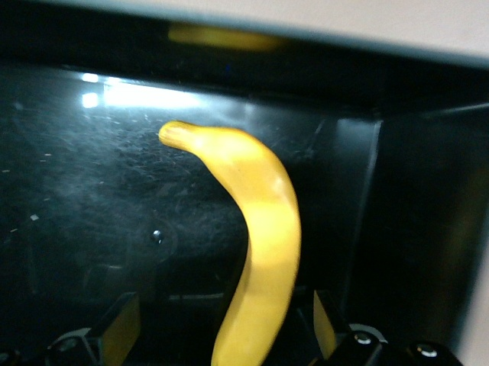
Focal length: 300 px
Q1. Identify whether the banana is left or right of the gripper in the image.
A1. Looks like right.

